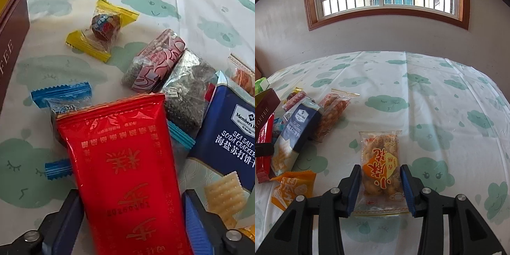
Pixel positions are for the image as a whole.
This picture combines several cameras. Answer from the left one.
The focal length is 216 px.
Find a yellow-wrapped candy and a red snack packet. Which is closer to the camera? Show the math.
Yellow-wrapped candy: at (103, 28), depth ≈ 15.7 cm
Red snack packet: at (128, 167), depth ≈ 10.3 cm
Comparison: 10.3 < 15.7
Closer: red snack packet
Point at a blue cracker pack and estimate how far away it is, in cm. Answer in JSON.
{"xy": [235, 142], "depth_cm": 13.4}
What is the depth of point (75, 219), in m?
0.095
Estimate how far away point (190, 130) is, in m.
0.138
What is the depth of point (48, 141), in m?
0.137
